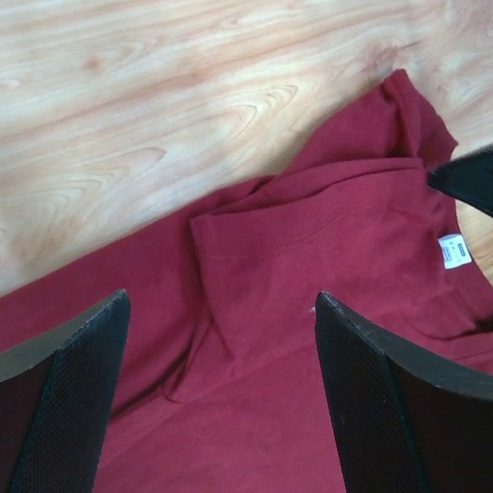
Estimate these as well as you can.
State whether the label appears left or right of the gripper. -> Right
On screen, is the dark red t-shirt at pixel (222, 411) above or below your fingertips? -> Below
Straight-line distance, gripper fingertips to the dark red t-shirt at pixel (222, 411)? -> Around 12.0 centimetres
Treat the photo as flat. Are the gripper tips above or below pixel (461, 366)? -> Above
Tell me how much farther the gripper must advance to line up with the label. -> Around 11.3 centimetres
